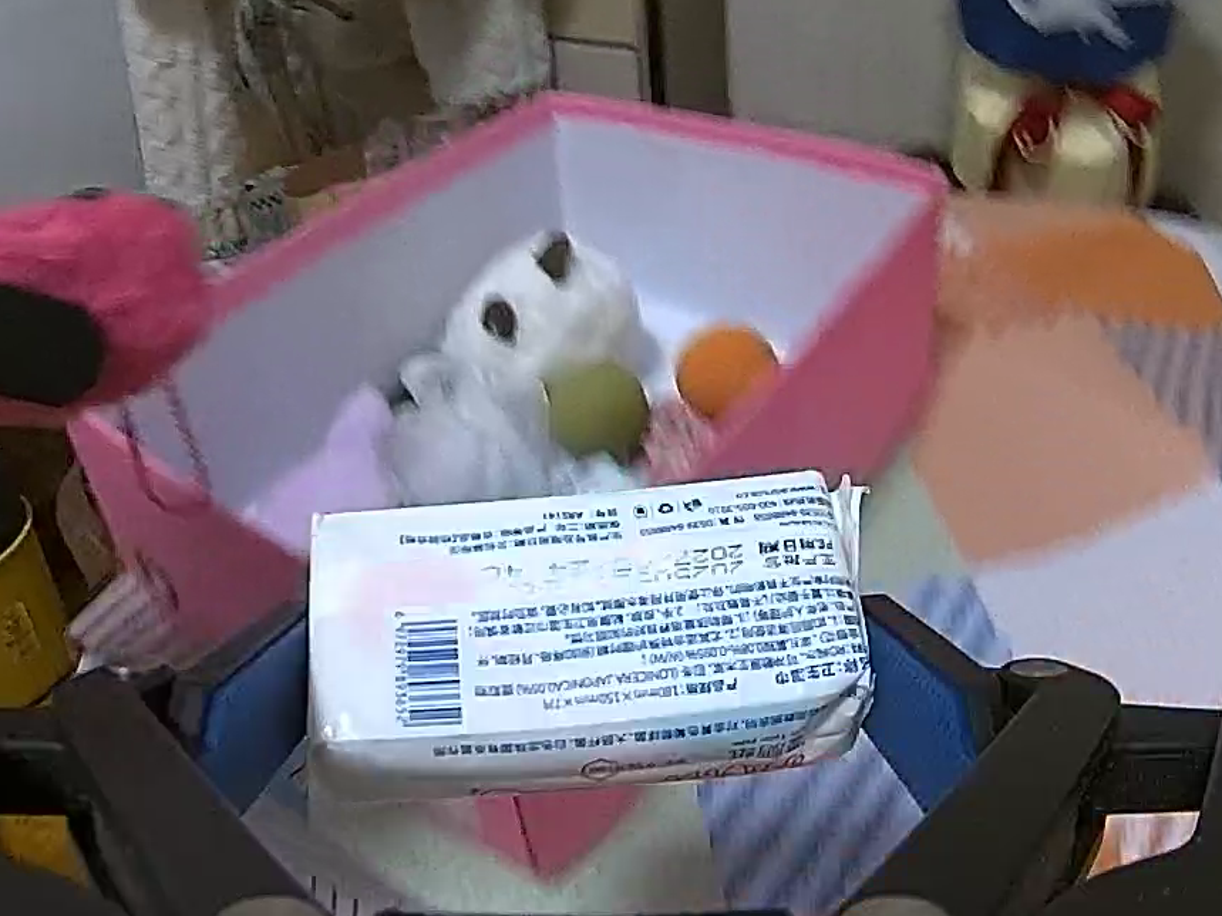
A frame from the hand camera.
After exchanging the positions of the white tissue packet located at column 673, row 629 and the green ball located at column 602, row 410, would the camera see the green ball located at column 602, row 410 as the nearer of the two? yes
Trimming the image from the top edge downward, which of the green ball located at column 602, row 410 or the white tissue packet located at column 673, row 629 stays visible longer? the white tissue packet
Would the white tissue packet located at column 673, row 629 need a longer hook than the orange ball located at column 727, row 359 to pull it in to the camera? no
